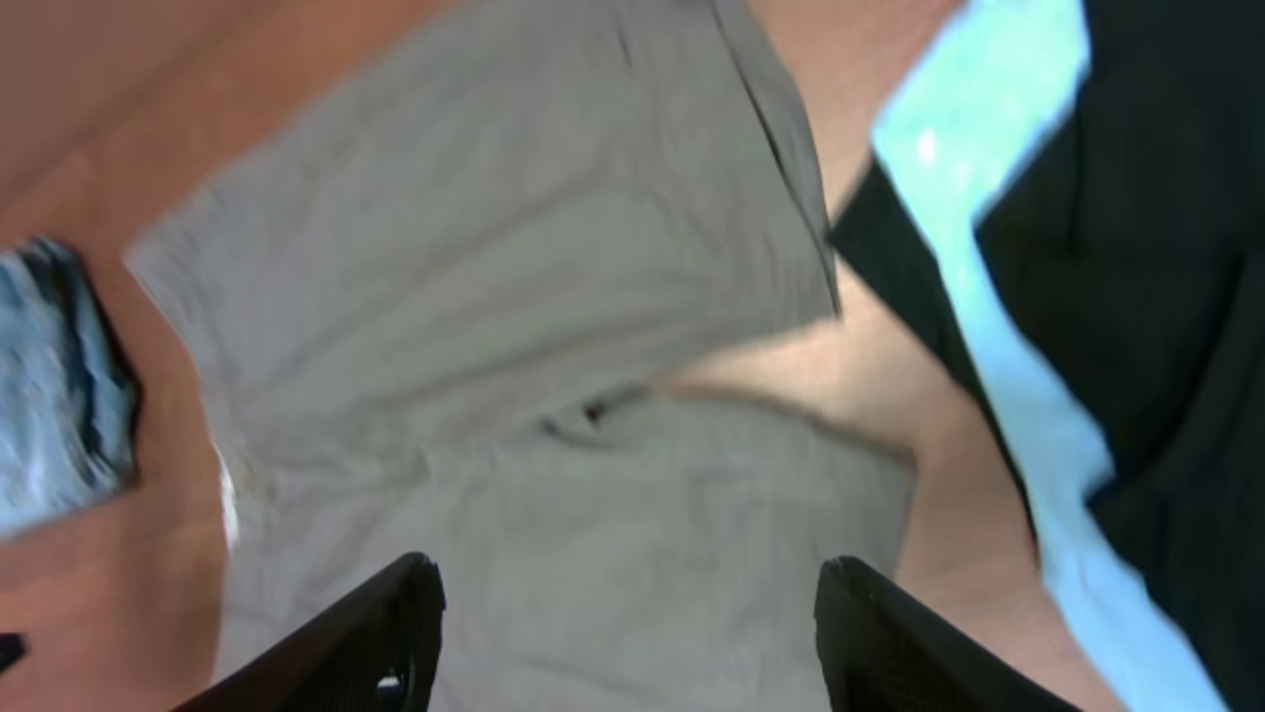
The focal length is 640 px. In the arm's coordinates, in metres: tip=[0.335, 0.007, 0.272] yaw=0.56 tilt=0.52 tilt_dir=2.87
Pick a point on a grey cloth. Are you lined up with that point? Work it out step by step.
Grey cloth: at (524, 224)
Spot straight below the gripper: (809, 391)
Offset right in the image ~ -0.184 m
Offset up in the image ~ 0.101 m
Image right, in the arm's axes = (cos(yaw), sin(yaw)) = (cos(0.56), sin(0.56)) = (0.847, 0.531)
Image up, in the arm's axes = (-sin(yaw), cos(yaw)) = (-0.531, 0.847)
Move = offset right * image right + offset up * image up = -0.184 * (0.847, 0.531) + 0.101 * (-0.531, 0.847) = (-0.209, -0.012) m
New position = tip + move = (0.335, 0.007) + (-0.209, -0.012) = (0.126, -0.005) m
Distance to move = sqrt((-0.209)**2 + (-0.012)**2) = 0.209 m
Lined up (within 0.02 m)? 0.209 >= 0.02, so no
